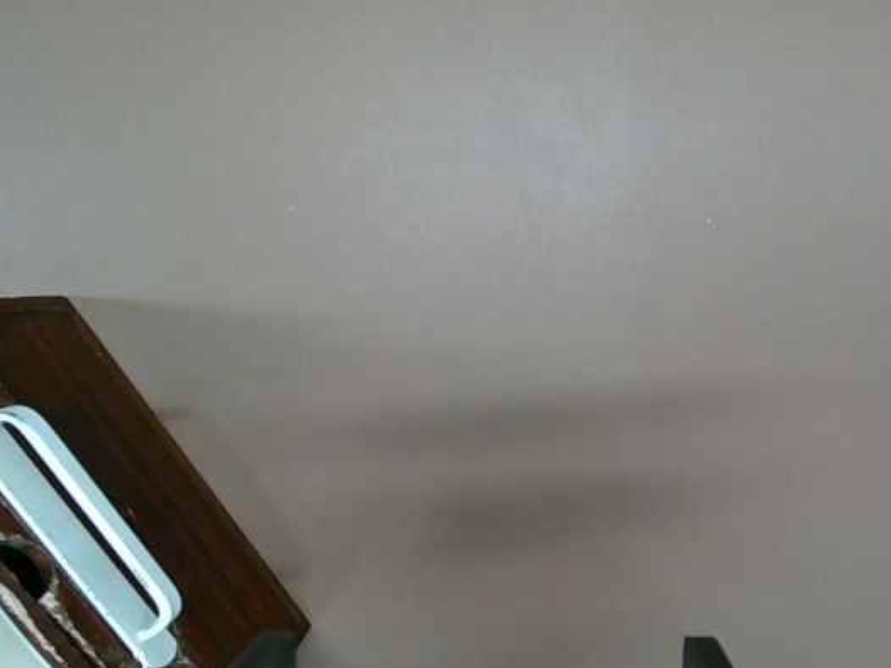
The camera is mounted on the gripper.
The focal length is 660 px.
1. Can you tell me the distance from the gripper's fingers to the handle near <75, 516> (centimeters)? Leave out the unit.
37.5
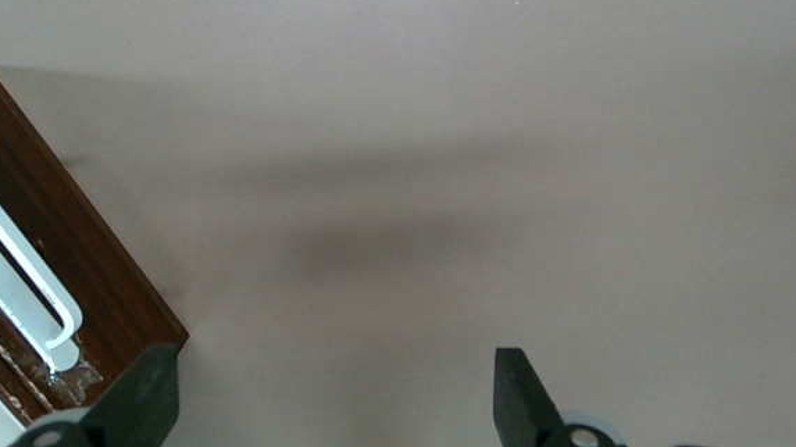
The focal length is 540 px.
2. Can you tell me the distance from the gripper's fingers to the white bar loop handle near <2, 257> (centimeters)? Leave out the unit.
37.1
